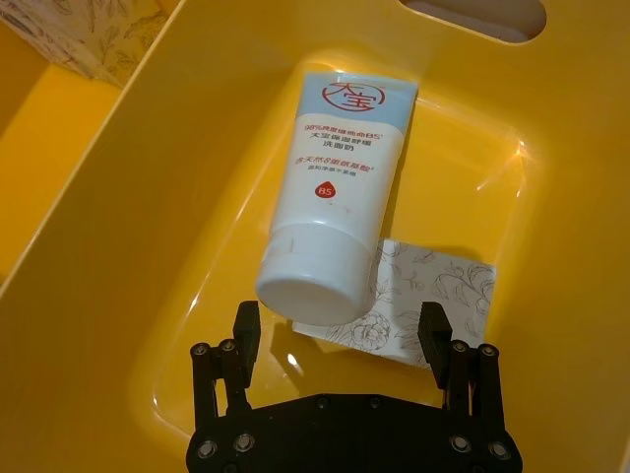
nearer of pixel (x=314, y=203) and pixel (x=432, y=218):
pixel (x=314, y=203)
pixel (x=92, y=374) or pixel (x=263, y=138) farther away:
pixel (x=263, y=138)
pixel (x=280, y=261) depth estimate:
15.6 cm
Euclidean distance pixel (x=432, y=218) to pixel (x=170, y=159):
16.0 cm
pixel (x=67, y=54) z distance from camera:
25.7 cm
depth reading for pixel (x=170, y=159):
19.0 cm
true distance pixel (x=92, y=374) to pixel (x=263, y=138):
17.2 cm
